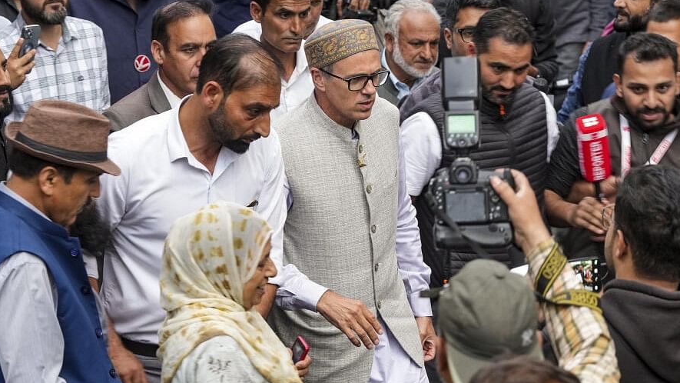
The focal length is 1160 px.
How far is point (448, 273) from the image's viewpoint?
3840mm

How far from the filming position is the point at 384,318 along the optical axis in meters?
4.80

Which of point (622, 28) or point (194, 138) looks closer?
point (194, 138)

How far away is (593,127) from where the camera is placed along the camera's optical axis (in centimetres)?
498

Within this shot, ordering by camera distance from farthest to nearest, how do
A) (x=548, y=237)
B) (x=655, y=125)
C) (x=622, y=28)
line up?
(x=622, y=28) → (x=655, y=125) → (x=548, y=237)

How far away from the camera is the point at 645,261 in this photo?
352 cm

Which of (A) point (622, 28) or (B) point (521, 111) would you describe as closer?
(B) point (521, 111)

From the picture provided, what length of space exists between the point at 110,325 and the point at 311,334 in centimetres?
86

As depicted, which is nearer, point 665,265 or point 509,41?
point 665,265

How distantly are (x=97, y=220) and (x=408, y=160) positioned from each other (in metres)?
1.65

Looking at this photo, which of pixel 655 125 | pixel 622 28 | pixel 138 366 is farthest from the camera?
pixel 622 28

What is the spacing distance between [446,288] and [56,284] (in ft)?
4.78

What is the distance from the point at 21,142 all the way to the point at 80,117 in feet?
0.75

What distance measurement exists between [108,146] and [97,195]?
40 centimetres

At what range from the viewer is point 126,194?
13.8ft

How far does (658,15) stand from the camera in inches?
252

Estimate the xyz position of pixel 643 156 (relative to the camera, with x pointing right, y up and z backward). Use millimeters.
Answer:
(1403, 162, -5313)

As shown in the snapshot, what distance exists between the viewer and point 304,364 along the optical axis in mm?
3989

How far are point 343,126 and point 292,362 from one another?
1.34 m

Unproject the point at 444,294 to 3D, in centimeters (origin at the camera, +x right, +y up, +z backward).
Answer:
(24, -24, -268)

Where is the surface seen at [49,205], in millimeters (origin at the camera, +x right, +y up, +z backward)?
(-924, -45, -3709)

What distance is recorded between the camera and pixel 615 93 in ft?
18.5

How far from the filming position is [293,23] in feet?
19.0
